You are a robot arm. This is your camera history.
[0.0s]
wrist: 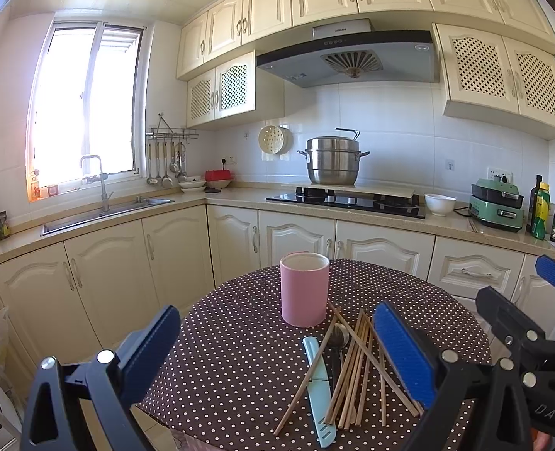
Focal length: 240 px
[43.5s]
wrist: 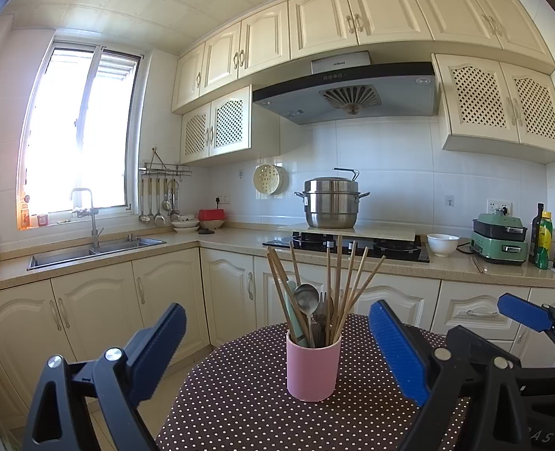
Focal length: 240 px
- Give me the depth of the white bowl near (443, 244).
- About 31.2in
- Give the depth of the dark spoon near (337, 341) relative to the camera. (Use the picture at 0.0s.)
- About 12.9in
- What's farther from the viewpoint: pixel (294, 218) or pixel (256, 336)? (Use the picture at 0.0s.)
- Pixel (294, 218)
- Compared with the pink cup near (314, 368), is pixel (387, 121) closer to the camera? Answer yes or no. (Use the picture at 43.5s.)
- No
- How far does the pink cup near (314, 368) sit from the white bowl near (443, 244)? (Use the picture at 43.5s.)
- About 32.0in
